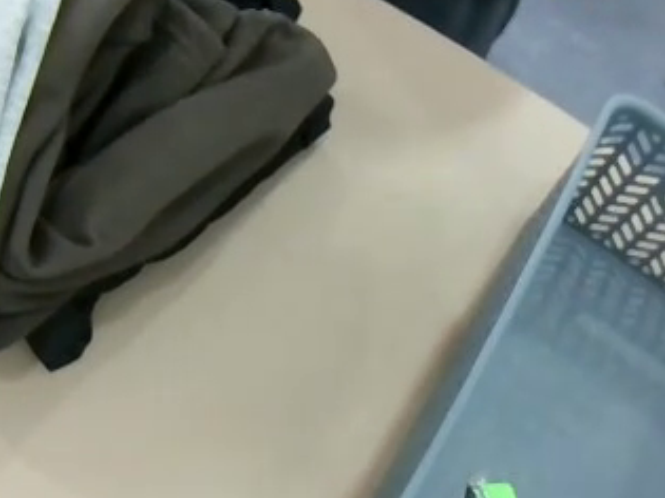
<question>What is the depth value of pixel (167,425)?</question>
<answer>41.4 centimeters</answer>
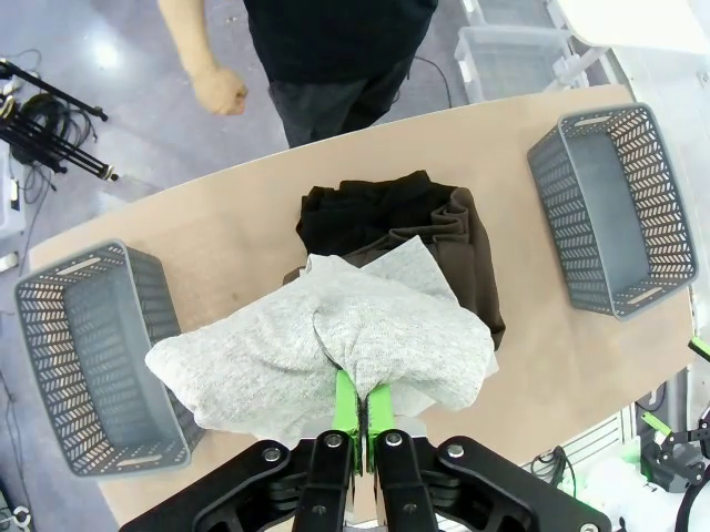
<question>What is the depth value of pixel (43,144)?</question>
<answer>124.7 centimeters</answer>
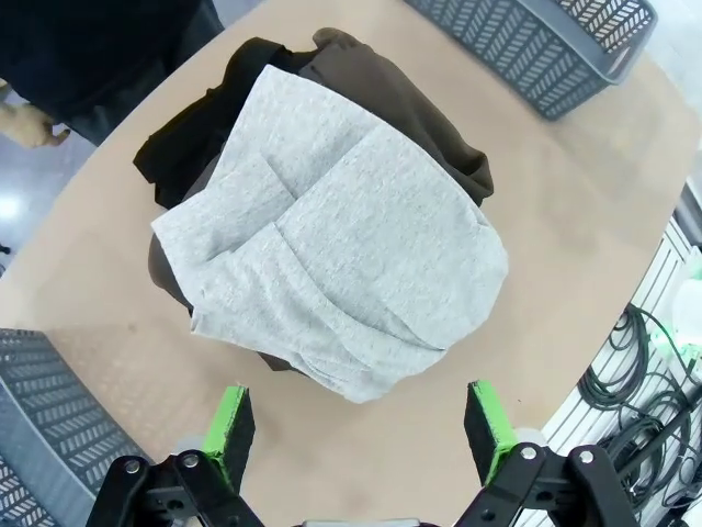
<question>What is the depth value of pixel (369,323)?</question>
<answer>25.6 centimeters</answer>
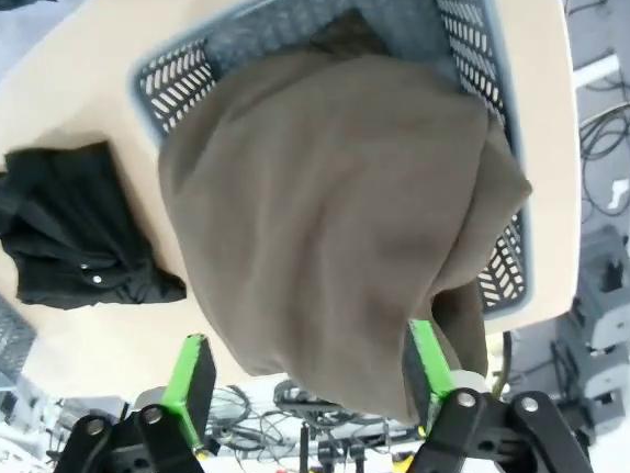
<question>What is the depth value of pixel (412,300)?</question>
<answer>17.7 centimeters</answer>
